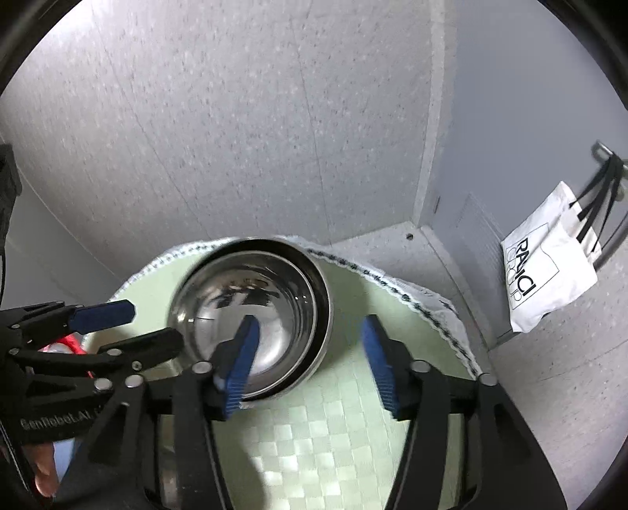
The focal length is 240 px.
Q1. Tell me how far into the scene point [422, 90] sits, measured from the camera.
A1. 750 mm

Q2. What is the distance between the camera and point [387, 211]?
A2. 1322 mm

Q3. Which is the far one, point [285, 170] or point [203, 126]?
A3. point [285, 170]

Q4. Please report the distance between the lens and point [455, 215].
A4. 1072 mm

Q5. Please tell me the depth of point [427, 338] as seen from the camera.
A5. 196 mm

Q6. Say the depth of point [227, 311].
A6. 180 mm

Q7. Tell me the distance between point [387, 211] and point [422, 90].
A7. 720 mm

